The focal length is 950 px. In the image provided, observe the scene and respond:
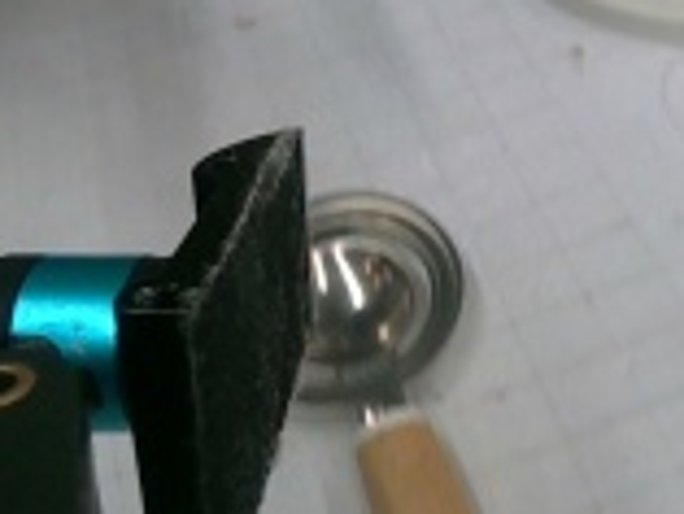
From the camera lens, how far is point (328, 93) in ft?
1.154

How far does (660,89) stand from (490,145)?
6.3cm

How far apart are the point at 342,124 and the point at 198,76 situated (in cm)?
6.8

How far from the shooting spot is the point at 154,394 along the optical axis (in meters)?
0.071

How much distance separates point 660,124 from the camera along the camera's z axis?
30.8 cm

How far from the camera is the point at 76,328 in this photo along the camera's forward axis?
7.6 cm

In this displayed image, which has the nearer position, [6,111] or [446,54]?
[446,54]

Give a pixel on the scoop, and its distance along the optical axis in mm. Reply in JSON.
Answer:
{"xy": [381, 285], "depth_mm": 284}

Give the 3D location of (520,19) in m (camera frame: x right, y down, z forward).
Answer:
(0.069, -0.091, 0.353)

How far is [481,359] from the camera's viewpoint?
27.3 cm

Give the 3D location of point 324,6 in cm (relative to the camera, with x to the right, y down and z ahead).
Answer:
(-0.7, -10.2, 38.2)

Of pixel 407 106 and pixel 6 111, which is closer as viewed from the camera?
pixel 407 106

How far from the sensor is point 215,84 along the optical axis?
1.210 ft

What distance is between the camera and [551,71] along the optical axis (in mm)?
334

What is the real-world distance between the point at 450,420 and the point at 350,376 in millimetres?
30

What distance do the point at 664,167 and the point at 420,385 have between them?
10.7cm

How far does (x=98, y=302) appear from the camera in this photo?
0.076m
